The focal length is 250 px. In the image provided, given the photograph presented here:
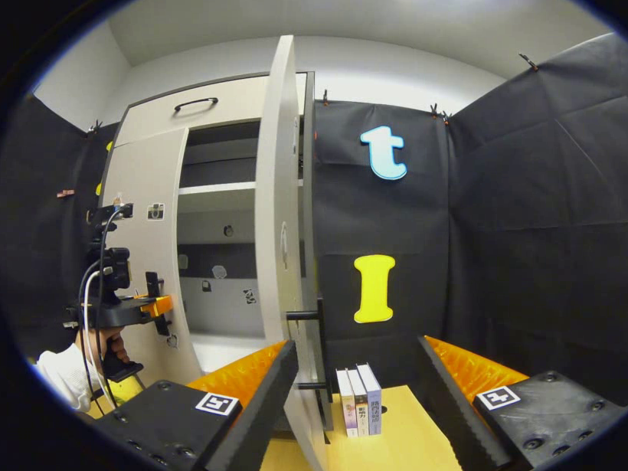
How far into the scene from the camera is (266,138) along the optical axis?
0.191 metres

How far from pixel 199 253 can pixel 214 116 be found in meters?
0.476

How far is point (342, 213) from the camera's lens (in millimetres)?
893

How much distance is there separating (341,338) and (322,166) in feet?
2.469

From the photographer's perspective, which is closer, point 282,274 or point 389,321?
point 282,274

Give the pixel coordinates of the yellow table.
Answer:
[396,456]

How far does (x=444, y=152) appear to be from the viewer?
957 mm

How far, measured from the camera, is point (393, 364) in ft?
2.867

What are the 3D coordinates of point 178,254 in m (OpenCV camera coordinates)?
(-0.453, 0.072, 0.723)

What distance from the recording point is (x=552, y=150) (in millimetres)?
412

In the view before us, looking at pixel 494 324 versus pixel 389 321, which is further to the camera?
pixel 389 321

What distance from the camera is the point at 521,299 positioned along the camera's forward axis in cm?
54.6

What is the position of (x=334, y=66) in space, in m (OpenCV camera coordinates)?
(0.065, -1.032, 1.026)

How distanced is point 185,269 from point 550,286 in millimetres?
1122

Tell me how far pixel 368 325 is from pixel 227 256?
1.945ft

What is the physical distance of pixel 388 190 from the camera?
3.006 feet

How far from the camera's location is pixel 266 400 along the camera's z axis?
8.5cm
